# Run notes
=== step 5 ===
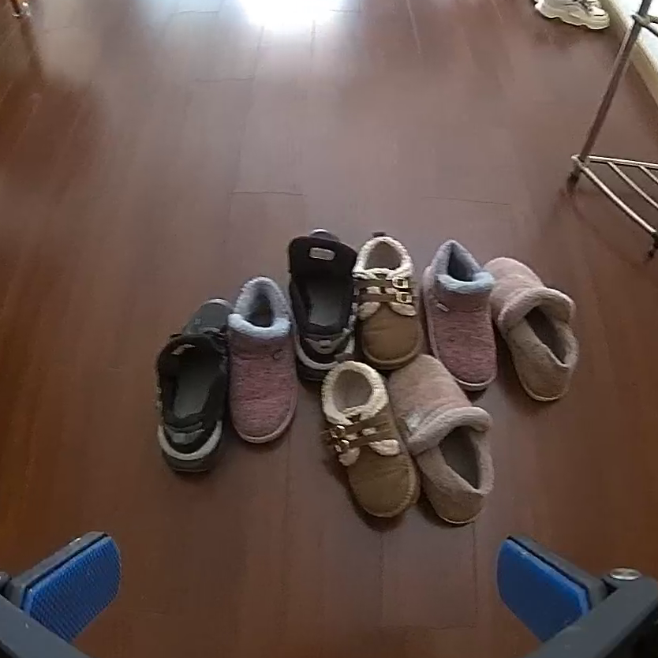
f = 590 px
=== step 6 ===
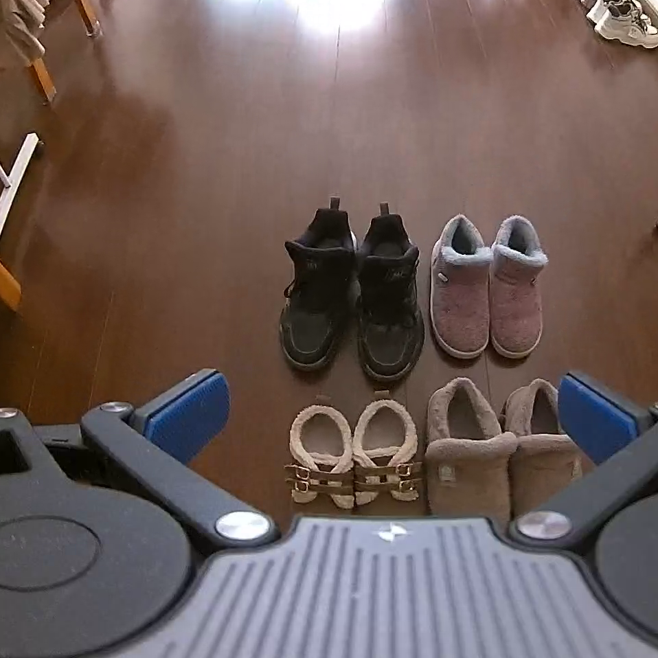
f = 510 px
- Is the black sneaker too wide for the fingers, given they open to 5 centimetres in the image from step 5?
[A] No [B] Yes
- [B] Yes
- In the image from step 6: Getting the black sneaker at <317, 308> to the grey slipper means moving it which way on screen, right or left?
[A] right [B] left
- [A] right
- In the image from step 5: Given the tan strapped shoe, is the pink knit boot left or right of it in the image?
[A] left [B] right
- [A] left
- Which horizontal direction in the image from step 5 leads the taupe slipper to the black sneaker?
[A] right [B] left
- [B] left
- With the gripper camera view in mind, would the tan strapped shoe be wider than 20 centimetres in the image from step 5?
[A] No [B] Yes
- [A] No
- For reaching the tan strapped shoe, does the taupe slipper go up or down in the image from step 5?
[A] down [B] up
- [A] down
